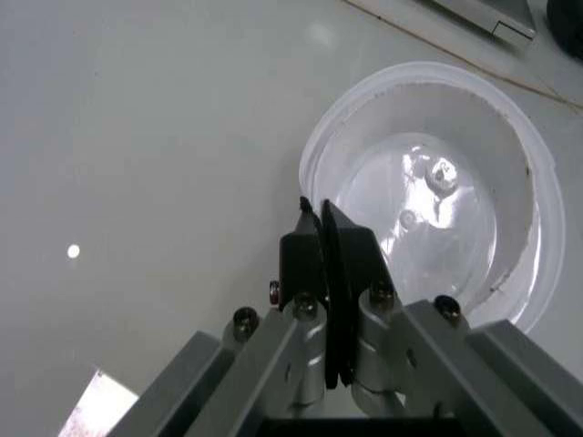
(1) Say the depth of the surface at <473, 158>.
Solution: 7 in.
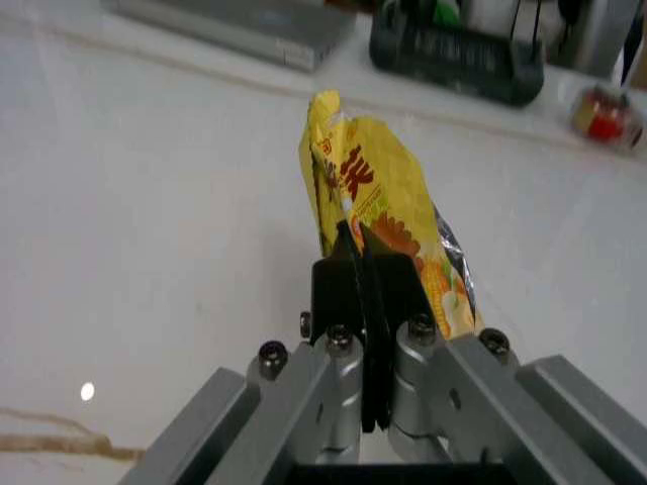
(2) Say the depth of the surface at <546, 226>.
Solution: 10 in.
